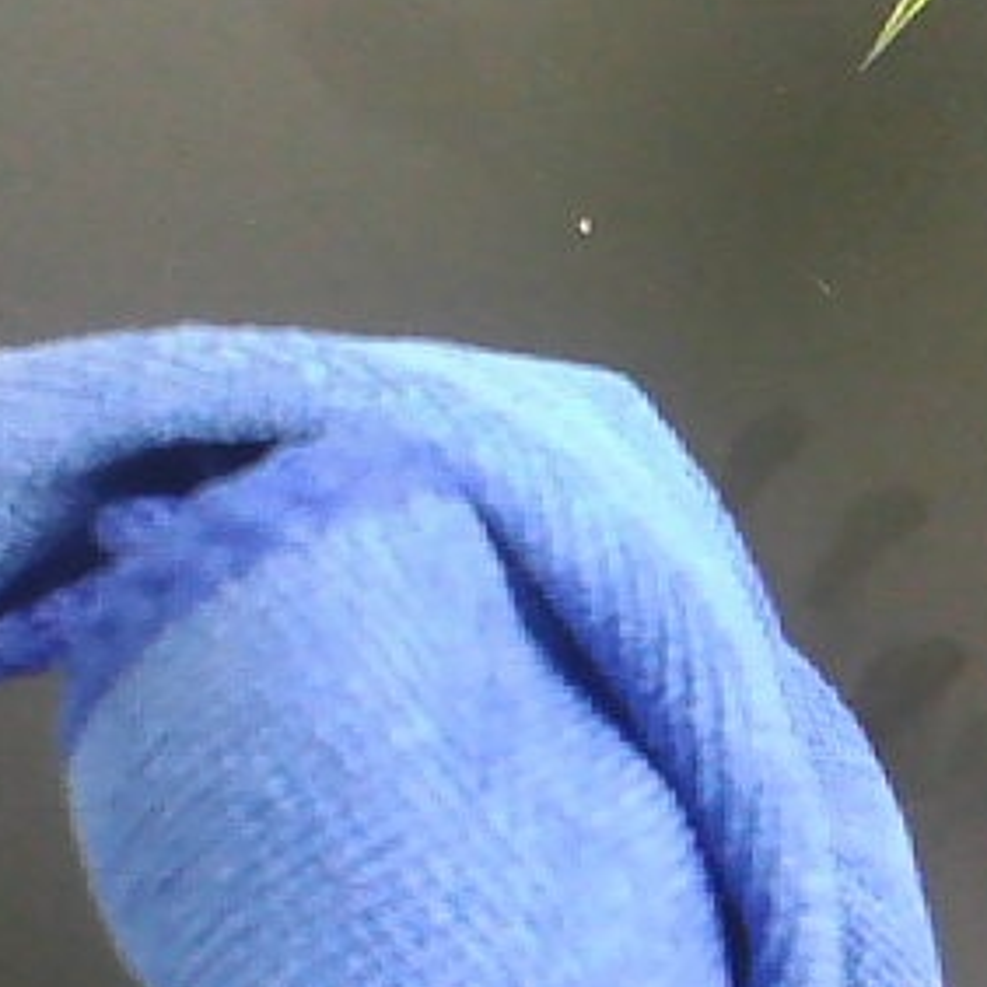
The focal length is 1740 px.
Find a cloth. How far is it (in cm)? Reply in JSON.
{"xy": [502, 866], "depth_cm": 8.1}
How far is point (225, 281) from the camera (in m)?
0.379
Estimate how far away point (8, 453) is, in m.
0.095
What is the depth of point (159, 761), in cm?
8.3
